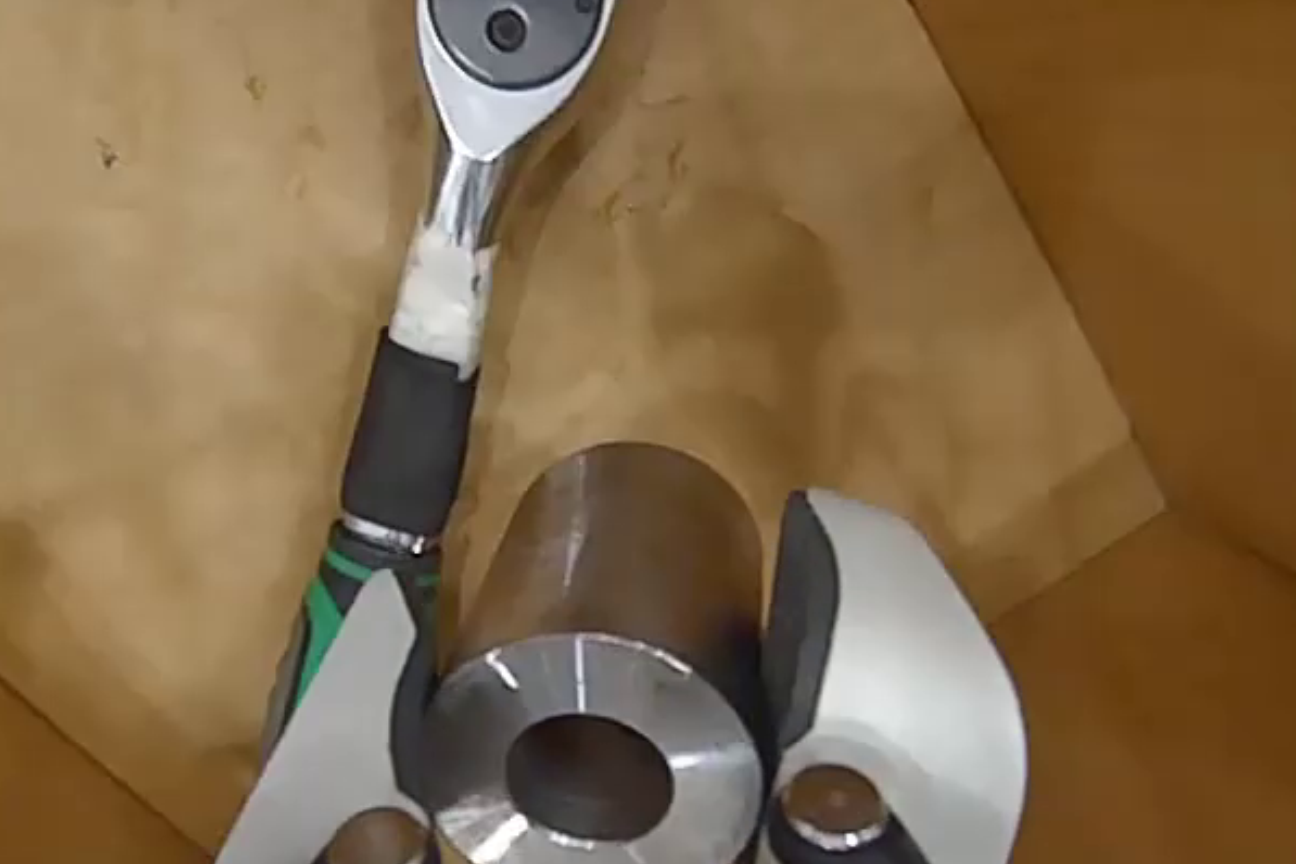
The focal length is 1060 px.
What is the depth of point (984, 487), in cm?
21.9
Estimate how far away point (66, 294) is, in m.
0.18
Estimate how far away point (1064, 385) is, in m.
0.21
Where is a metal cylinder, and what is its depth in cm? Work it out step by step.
Pixel: (593, 737)
Edges: (448, 675), (758, 675)
Apparent size = 758 - 448 = 310 px
Actual size ≈ 3.1 cm
Distance = focal length · actual size / apparent size = 1060 · 3.1 / 310 = 10.6 cm
